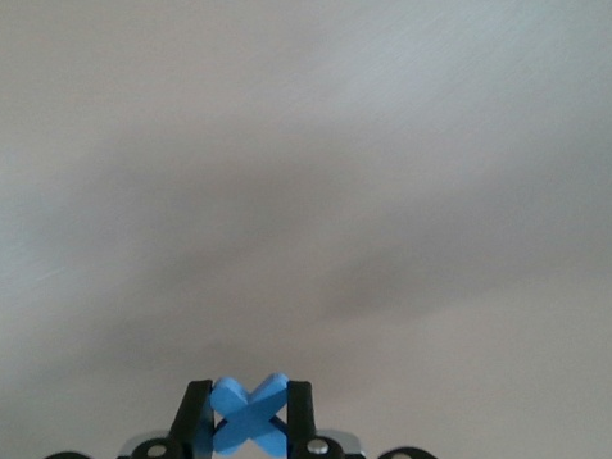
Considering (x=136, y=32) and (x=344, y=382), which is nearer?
(x=136, y=32)

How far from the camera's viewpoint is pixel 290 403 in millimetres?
141

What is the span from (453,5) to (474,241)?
0.097 metres

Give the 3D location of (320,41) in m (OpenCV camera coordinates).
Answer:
(0.006, -0.076, 0.201)

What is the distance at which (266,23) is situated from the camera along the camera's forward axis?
7.86 inches

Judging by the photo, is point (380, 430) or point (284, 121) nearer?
point (284, 121)

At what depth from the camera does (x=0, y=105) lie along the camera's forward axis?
20.7cm

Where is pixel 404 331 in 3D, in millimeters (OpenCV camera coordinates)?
(44, 46, 226)

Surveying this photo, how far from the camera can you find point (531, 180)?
0.212 meters

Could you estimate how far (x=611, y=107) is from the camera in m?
0.206

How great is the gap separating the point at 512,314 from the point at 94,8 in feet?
0.727

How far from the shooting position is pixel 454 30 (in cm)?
20.0

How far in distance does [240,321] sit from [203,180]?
6.6 cm

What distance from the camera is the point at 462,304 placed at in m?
0.223

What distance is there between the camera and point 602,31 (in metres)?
0.200

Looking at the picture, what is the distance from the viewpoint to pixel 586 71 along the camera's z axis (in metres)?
0.203

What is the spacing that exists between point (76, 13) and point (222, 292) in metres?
0.133

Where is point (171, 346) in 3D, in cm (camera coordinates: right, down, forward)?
(-6.3, 5.5, 22.9)

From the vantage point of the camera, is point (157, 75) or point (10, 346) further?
point (10, 346)

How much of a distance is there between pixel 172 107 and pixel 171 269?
0.235ft

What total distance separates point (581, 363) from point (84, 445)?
239mm
